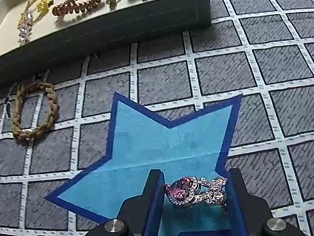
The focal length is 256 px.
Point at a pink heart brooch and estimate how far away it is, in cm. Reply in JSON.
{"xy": [196, 190], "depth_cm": 12.0}
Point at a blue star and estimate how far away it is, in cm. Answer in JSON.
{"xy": [150, 137], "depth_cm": 15.3}
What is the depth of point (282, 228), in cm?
7.3
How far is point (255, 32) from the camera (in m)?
0.19
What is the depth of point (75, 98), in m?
0.18
